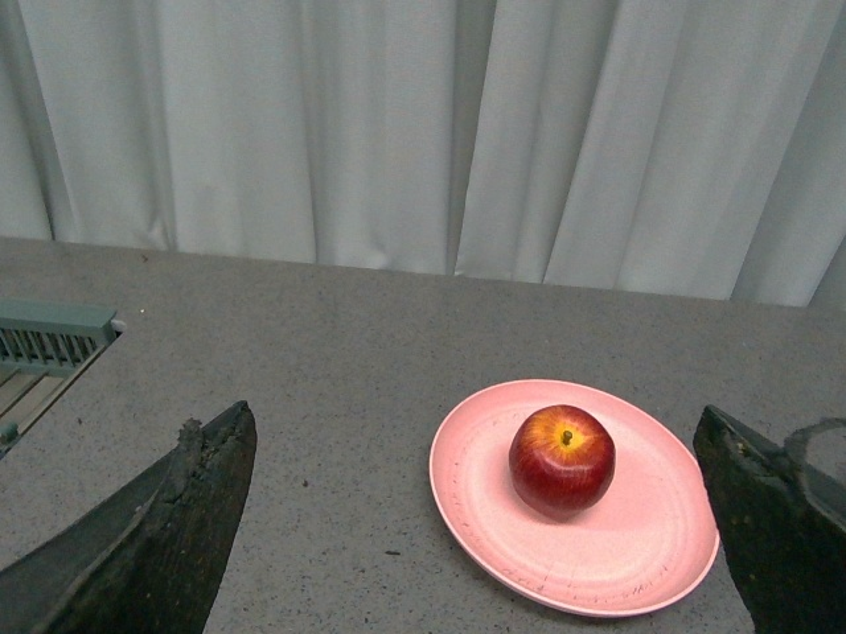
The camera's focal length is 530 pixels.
The true width of the apple is 3.0 in.
